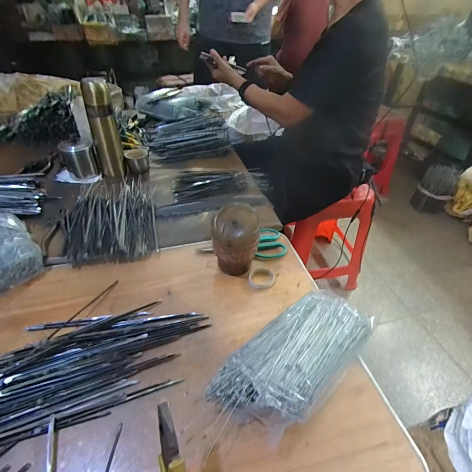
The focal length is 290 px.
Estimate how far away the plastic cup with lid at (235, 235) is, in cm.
52.9
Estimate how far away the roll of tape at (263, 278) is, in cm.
53.7
